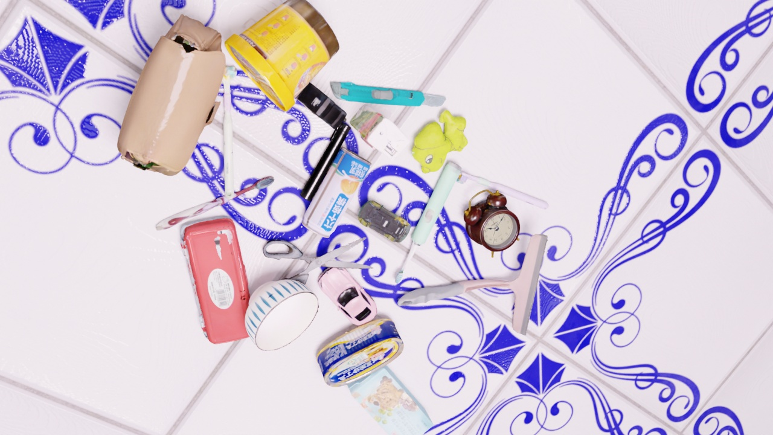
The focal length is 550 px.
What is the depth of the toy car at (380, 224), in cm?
89.9
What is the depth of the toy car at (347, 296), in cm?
92.4
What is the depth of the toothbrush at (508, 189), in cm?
95.4
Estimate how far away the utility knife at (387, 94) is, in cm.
85.2
